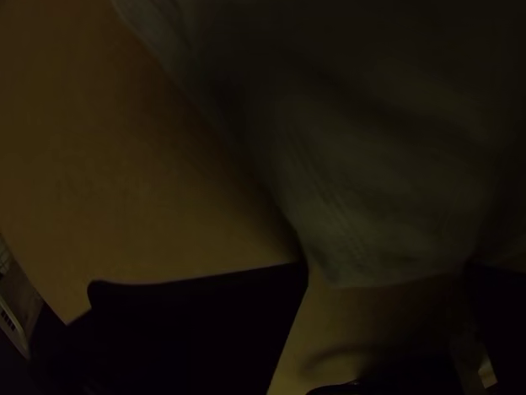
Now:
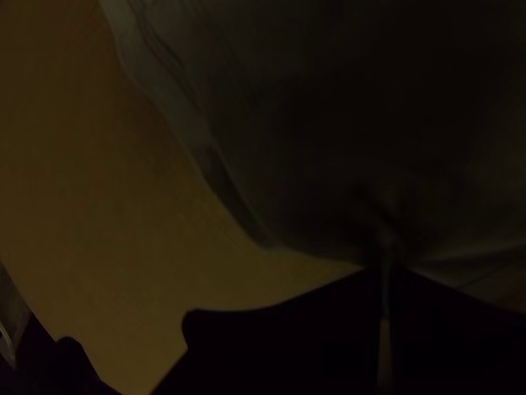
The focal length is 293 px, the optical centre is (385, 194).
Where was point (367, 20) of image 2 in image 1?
out of view
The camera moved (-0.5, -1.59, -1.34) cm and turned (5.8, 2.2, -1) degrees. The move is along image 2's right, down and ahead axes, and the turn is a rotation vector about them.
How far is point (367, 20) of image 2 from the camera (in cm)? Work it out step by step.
In image 1: out of view, so can't triangulate
Depth by eye ≈ 7.6 cm
